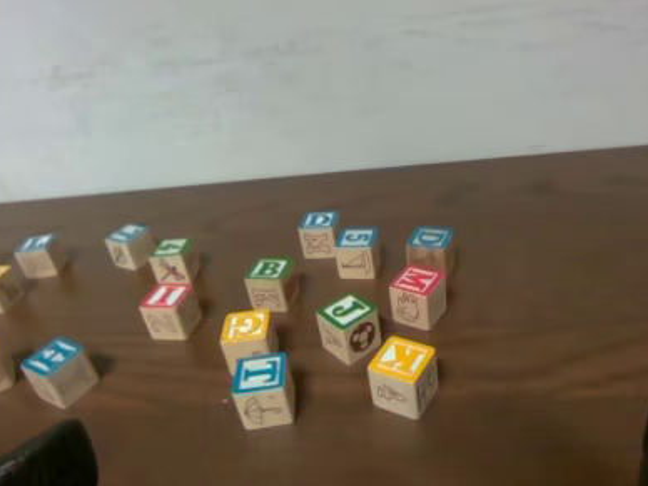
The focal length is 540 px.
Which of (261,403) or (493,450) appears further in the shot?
(261,403)

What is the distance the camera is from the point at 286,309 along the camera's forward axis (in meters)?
0.411

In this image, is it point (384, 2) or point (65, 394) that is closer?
point (65, 394)

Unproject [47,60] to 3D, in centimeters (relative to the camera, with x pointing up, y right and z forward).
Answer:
(20.2, -30.5, 62.0)

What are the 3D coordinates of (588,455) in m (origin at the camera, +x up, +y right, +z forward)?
(-0.107, 0.134, 0.263)

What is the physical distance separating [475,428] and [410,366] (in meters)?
0.049

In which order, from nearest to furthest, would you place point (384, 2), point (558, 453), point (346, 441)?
point (558, 453), point (346, 441), point (384, 2)

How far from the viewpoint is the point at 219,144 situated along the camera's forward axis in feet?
2.097

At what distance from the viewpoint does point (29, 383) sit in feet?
1.289

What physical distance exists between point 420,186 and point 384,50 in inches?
5.63

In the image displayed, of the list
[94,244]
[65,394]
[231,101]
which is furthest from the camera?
[231,101]

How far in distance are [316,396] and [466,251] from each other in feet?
0.615

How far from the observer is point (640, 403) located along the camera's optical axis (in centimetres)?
28.4

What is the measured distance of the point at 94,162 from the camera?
0.676 meters

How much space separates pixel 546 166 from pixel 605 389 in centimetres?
31.7

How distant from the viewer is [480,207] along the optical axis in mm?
505

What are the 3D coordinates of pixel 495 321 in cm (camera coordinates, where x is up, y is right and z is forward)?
(-5.4, 11.7, 36.3)

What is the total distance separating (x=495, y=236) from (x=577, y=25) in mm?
238

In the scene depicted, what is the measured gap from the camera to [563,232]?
1.457ft

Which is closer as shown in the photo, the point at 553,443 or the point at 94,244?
the point at 553,443

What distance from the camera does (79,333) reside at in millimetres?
437

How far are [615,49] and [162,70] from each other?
47.1 centimetres

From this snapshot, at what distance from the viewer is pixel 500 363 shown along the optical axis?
0.328 meters
